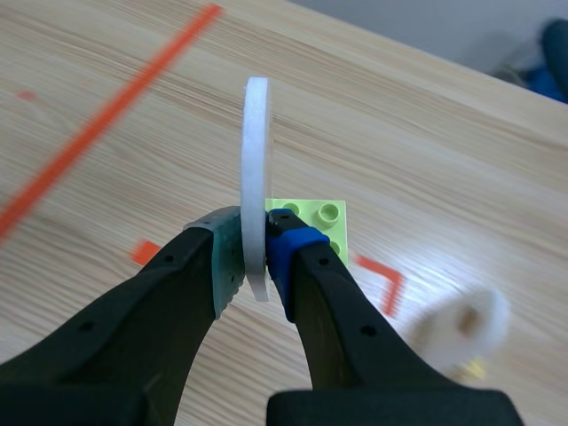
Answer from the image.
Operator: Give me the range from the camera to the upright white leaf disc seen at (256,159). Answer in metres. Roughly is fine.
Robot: 0.09 metres
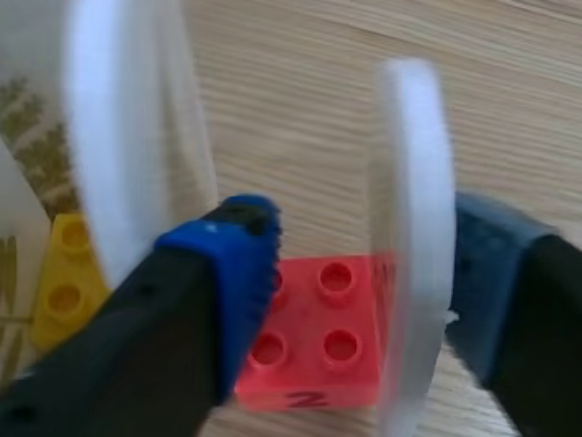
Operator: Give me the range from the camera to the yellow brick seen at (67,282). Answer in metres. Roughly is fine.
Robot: 0.15 metres
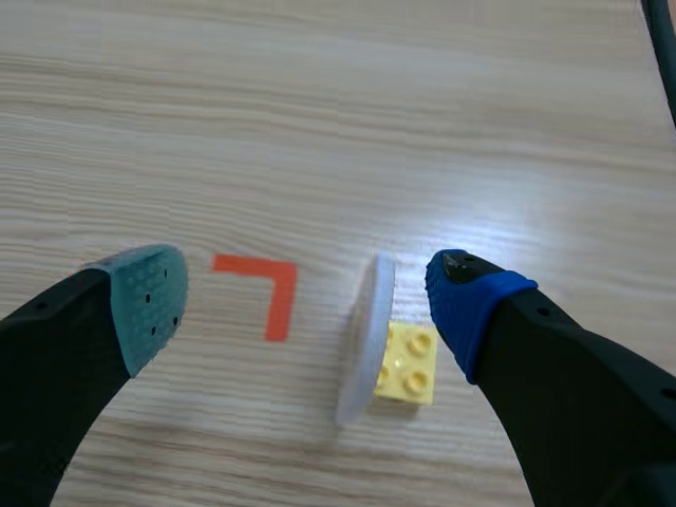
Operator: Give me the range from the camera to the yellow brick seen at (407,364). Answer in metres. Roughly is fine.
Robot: 0.17 metres
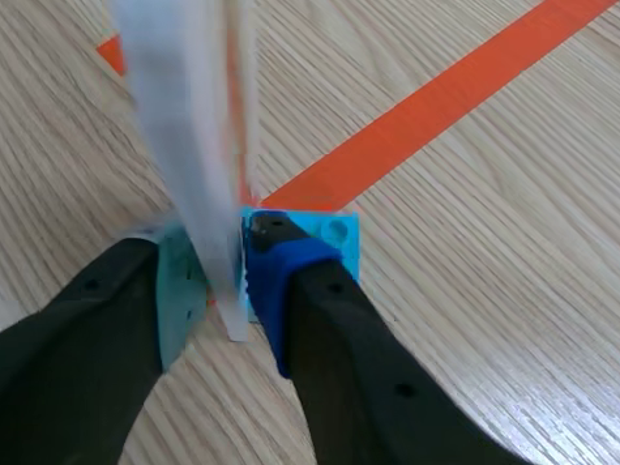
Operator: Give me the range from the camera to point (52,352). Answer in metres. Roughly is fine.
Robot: 0.07 metres
